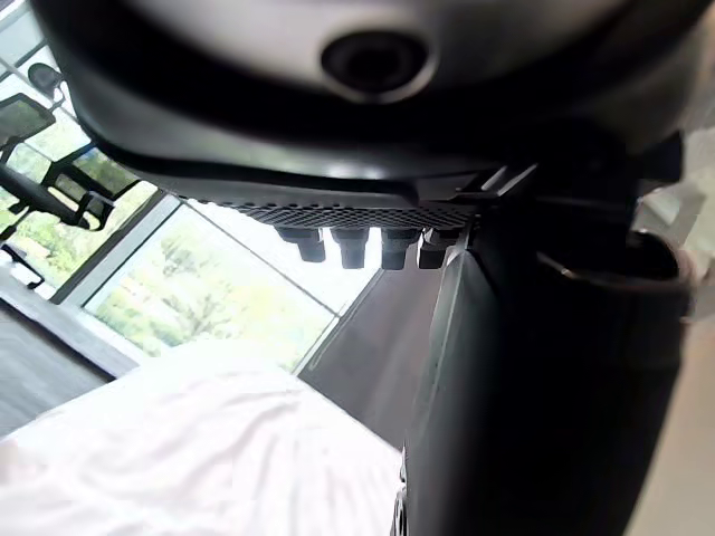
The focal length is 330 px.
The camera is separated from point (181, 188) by 0.066 meters.
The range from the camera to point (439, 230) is 0.098 meters.
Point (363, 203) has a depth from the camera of 0.070 meters.
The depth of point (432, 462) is 0.063 meters.
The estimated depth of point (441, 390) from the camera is 0.063 meters.
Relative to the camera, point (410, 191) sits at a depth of 0.063 meters.
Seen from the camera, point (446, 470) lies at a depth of 0.059 meters.
